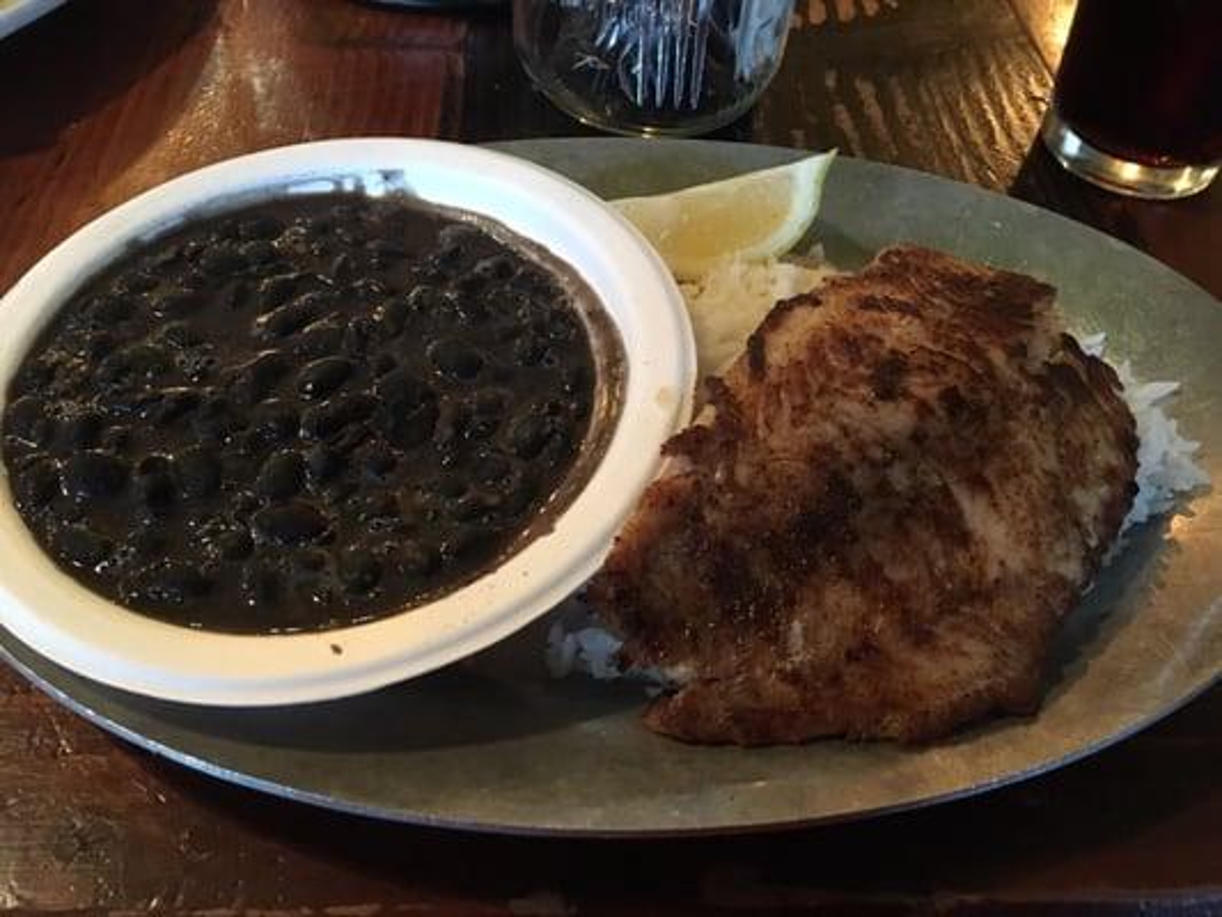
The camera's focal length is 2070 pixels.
Query: Guess how far the lemon wedge at 732,216 is from the lens. Tell me briefly.
Result: About 23.2 inches from the camera.
Query: What's the range from the camera to the crispy fish crust at 874,512? Tell me briefly.
Result: That's 18.2 inches.
Query: Hey, how wide's the crispy fish crust at 874,512? Tell me briefly.
Result: Probably around 4.0 inches.
